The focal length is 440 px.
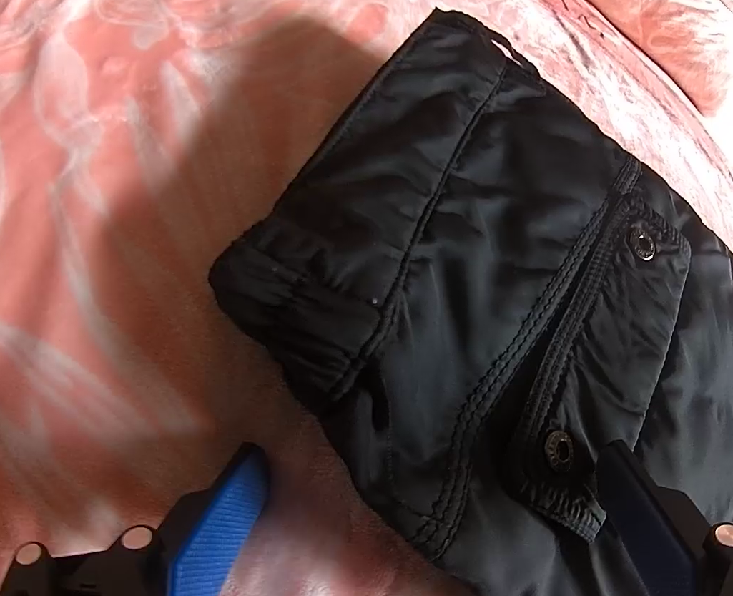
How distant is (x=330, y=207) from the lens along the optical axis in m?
0.103

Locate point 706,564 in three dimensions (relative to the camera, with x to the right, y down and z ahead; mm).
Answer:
(60, 49, 50)

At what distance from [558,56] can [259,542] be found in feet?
1.260

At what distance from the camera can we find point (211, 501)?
0.082m

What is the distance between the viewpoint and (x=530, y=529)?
0.093 meters

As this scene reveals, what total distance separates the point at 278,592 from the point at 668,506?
0.312ft

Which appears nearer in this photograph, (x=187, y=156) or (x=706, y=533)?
(x=706, y=533)

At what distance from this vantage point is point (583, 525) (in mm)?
94

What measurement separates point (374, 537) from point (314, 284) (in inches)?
2.76

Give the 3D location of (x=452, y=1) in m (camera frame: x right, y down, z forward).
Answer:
(0.053, -0.217, 0.262)

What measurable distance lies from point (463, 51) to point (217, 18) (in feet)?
0.390

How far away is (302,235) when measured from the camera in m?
0.097

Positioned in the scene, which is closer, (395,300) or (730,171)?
(395,300)

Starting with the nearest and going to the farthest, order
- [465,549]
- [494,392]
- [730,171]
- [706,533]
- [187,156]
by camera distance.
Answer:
1. [706,533]
2. [465,549]
3. [494,392]
4. [187,156]
5. [730,171]

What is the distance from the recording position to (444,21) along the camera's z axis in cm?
14.4

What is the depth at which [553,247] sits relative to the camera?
12.5 cm

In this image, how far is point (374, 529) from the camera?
0.353 ft
